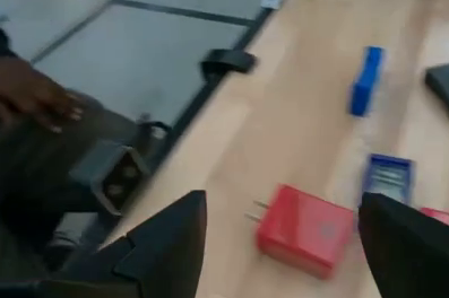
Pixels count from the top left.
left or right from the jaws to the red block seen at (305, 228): Right
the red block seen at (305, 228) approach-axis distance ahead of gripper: 11.0 centimeters
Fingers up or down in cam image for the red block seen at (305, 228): Down
